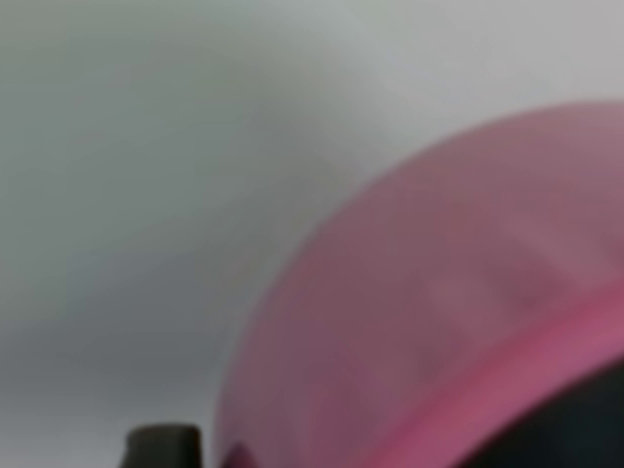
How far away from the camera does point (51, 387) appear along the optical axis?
22.7cm

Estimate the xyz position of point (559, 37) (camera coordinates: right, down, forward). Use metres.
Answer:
(0.042, -0.034, 0.210)

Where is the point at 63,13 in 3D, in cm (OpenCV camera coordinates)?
(-4.4, -3.9, 21.0)

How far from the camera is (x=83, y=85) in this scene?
0.701 feet

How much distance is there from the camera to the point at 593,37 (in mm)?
210

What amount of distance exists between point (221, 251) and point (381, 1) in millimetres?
53

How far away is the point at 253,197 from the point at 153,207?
0.060ft

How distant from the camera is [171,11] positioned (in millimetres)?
210

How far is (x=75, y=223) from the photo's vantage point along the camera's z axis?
0.22 metres

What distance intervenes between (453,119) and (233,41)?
4.1 centimetres

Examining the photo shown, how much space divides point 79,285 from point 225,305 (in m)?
0.03

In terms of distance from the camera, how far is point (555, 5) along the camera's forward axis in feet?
0.68

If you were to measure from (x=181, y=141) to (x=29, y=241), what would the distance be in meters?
0.03

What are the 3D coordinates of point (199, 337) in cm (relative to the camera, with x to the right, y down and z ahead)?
(-2.1, 1.9, 22.4)

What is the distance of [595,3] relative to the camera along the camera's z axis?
0.21 meters

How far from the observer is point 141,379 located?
22.6 centimetres

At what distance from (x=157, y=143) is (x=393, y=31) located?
0.05 meters

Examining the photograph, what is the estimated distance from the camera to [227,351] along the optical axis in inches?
8.86
